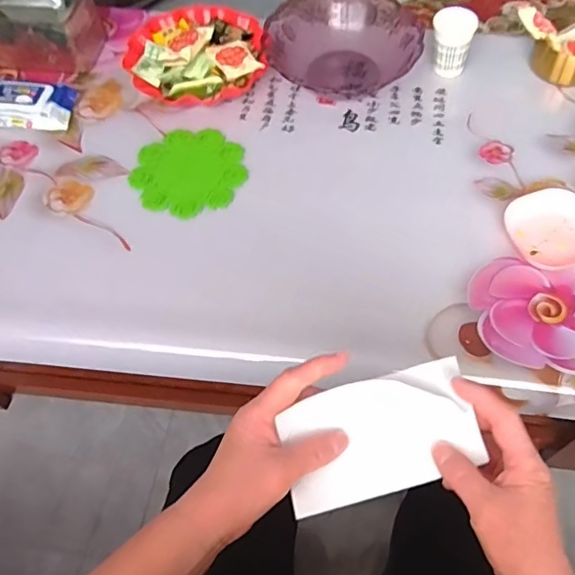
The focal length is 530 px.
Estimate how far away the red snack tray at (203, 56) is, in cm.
87.4
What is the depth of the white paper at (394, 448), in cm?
38.2
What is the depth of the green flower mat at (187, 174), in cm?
78.9
